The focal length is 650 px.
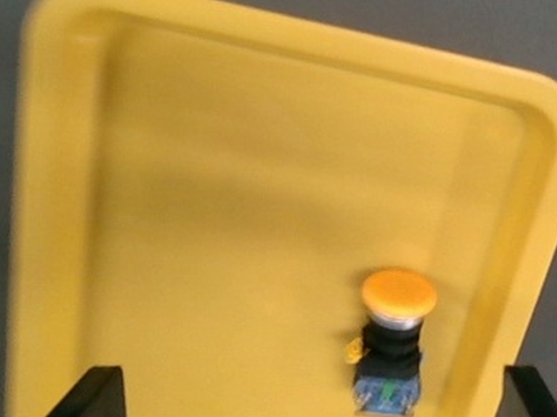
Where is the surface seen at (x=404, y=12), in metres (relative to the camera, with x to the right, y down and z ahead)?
(0.060, -0.094, 0.298)

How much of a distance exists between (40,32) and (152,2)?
2.14 inches

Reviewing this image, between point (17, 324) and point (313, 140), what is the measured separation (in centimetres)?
19.2

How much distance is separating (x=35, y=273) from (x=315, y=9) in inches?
7.93

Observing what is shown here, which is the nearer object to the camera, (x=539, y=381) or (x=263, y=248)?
(x=539, y=381)

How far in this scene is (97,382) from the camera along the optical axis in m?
0.148

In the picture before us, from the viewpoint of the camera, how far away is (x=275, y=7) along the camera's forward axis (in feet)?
1.009

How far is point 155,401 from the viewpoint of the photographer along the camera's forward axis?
40.8 centimetres

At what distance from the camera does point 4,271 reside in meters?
0.390

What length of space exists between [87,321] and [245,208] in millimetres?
121

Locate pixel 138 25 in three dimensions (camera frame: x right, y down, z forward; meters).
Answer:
(-0.068, -0.090, 0.319)

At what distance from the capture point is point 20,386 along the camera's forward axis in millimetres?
390

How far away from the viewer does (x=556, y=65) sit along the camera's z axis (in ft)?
0.970

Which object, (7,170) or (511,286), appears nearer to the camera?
(511,286)

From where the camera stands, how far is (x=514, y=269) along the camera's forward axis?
315 mm

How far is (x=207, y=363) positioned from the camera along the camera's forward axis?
39.2cm

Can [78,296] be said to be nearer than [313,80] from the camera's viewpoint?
No

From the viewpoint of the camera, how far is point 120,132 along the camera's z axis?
343mm

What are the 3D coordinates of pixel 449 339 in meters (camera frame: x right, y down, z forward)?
(0.097, 0.074, 0.361)

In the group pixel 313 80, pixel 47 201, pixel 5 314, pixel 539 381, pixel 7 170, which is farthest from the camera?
pixel 5 314

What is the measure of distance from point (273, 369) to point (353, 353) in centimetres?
5.9

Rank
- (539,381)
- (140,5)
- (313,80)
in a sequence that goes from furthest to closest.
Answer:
(313,80), (140,5), (539,381)

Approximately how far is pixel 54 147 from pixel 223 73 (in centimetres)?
9.0
